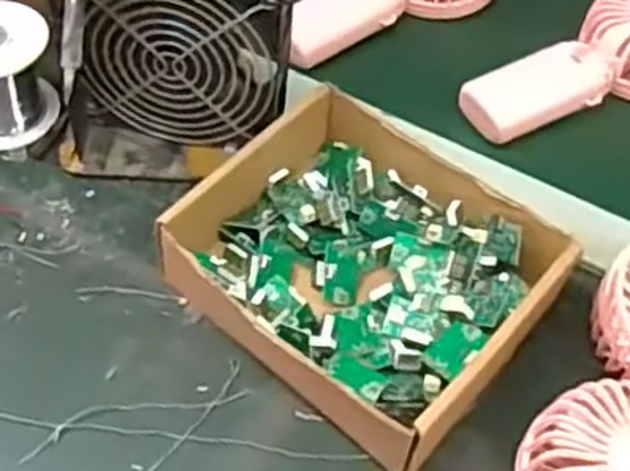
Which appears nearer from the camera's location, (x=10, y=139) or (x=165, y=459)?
(x=165, y=459)

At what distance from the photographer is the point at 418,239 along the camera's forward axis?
1.542 ft

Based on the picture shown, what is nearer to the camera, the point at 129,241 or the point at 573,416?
the point at 573,416

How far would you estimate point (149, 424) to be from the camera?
1.403ft

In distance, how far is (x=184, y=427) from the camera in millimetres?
429

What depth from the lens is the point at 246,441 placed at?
42.8 cm

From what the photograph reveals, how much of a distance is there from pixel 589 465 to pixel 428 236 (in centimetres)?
13.7

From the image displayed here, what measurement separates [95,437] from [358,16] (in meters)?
0.322

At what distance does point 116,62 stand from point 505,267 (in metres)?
0.236

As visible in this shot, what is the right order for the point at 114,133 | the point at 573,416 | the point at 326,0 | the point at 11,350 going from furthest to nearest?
the point at 326,0, the point at 114,133, the point at 11,350, the point at 573,416

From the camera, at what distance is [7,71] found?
0.490m

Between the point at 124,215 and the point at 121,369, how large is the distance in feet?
0.308

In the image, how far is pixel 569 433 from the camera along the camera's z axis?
0.398 meters

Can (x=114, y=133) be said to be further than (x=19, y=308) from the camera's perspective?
Yes

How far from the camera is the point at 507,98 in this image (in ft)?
1.792

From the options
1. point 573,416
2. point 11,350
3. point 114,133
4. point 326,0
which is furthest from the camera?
point 326,0

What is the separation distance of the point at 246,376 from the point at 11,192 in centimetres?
17.6

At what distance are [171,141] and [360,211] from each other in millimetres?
122

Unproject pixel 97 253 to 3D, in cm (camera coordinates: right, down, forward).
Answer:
(-11.8, 1.0, 48.0)

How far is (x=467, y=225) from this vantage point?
47.9 cm

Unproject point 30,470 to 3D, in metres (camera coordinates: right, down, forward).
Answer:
(-0.130, 0.106, 0.410)

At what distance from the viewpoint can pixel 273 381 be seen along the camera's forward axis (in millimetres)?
443

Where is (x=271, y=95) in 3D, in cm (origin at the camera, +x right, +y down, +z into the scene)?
(-2.4, -7.8, 48.9)
